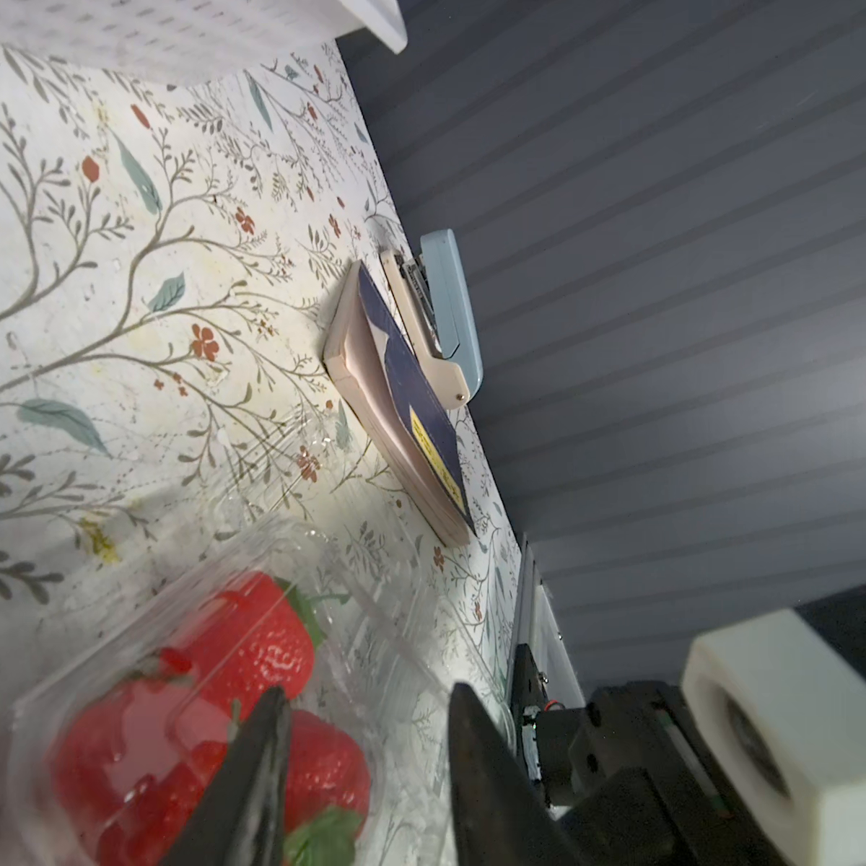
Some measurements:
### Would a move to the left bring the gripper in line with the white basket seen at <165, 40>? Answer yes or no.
Yes

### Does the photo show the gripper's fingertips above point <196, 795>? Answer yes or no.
Yes

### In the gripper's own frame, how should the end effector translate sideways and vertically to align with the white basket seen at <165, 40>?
Left by 7.6 cm, up by 12.9 cm

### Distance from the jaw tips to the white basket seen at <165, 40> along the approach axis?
16.7 cm

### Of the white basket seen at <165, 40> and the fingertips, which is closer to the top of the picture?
The white basket seen at <165, 40>

